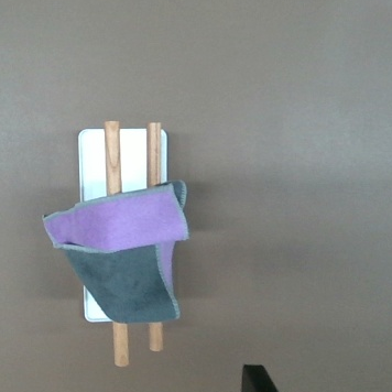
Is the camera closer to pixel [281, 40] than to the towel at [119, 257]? no
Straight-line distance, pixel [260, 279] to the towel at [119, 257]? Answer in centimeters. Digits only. 24.4
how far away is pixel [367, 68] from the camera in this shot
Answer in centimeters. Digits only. 58.2
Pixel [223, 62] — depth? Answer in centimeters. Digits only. 54.0
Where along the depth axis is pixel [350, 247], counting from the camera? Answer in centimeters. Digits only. 59.8
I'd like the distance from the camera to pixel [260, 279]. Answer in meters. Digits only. 0.575
